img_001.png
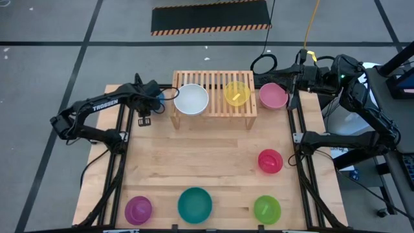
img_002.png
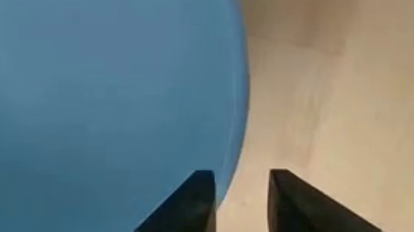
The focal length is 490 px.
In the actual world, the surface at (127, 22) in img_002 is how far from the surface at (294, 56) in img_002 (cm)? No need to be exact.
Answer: roughly 6cm
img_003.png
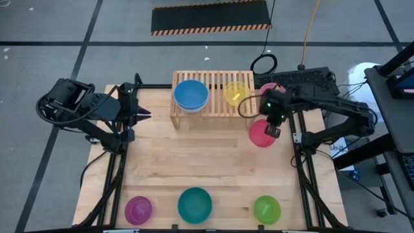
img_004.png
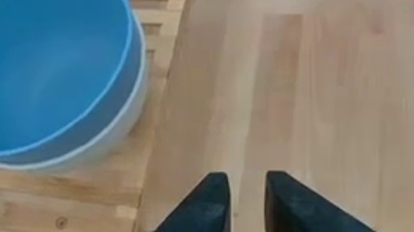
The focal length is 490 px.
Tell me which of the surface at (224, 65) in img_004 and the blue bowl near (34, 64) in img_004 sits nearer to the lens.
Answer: the blue bowl near (34, 64) in img_004
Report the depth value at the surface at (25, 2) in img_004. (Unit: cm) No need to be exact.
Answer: roughly 37cm
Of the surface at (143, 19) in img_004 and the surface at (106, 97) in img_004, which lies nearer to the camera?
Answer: the surface at (106, 97) in img_004
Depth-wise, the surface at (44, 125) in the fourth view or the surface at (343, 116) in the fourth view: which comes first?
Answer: the surface at (44, 125) in the fourth view
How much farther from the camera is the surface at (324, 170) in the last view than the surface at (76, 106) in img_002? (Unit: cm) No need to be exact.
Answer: 33cm
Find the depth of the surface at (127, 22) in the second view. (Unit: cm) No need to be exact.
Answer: roughly 17cm
